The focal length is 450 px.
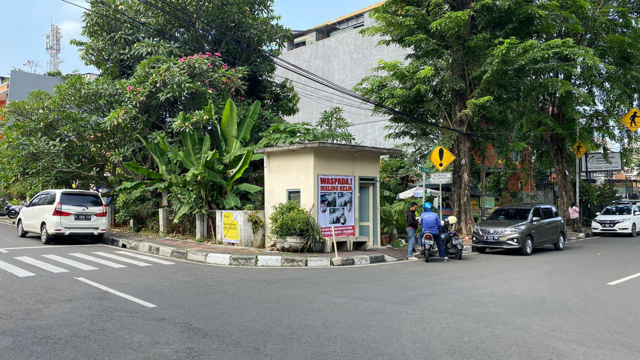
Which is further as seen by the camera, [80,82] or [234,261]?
[80,82]

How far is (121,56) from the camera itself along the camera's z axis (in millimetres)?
20609

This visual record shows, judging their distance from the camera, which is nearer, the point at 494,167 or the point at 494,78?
the point at 494,78

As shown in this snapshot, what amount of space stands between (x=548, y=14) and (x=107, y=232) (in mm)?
20606

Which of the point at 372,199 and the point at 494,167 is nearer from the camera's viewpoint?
the point at 372,199

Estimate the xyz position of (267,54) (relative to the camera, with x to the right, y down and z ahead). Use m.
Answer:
(-1.85, -4.47, 16.03)

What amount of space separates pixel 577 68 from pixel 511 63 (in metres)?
6.99

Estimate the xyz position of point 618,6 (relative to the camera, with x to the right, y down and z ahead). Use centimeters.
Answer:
(1511, -878, 2286)

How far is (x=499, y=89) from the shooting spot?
1823 centimetres

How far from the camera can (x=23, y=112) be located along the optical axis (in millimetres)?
19641

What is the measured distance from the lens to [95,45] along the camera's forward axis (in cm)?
2039

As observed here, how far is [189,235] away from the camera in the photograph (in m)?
16.8

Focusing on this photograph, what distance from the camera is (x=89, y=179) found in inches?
838

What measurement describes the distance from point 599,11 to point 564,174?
867 cm

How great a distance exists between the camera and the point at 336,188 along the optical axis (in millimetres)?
14070

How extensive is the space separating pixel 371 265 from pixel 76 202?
1041 cm

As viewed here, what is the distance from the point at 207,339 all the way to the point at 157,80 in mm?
14075

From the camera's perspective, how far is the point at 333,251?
13.5 meters

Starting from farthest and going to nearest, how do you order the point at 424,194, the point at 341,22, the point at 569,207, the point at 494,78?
the point at 341,22 > the point at 569,207 > the point at 494,78 > the point at 424,194

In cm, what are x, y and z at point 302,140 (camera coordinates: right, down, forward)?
(-66, -154, 1745)

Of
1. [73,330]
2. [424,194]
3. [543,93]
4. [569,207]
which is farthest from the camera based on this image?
[569,207]

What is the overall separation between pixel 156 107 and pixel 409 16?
11404 millimetres

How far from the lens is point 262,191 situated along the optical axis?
1772 centimetres
